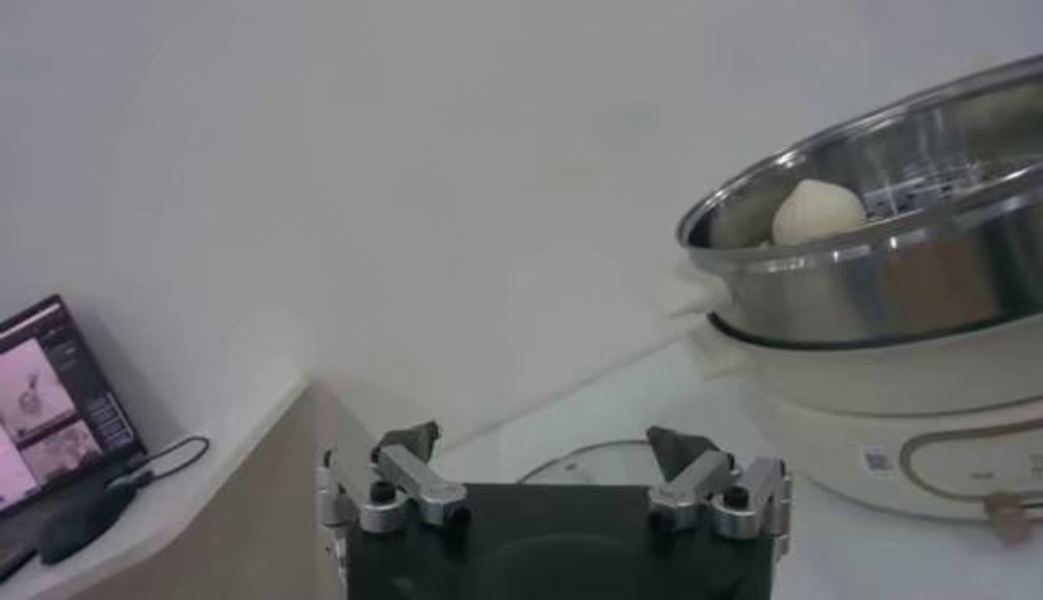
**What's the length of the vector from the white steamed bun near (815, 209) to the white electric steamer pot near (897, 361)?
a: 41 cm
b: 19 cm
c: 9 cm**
b

